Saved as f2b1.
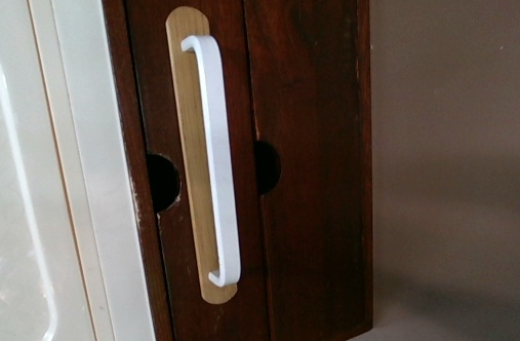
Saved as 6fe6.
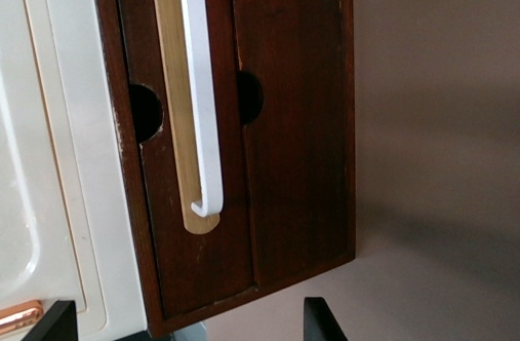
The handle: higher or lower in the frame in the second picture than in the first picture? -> Higher
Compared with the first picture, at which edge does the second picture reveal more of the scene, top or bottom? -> Bottom
